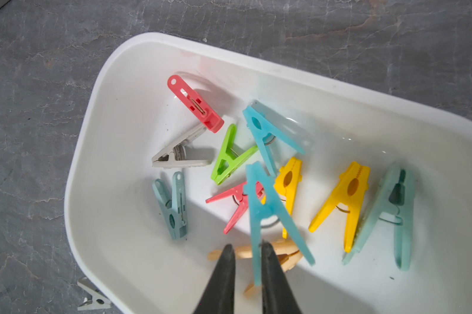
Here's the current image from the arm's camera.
The light-blue clothespin seen at (x=392, y=201): still ahead of the fingertips after they advance 5 cm in the direction they face? No.
Is it a move to the right to line the TCP up with the light-blue clothespin seen at (x=392, y=201)? Yes.
For alignment with the white plastic storage box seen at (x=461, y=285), would you move the gripper left or right? Use a full sentence. The white plastic storage box lies to the gripper's right.
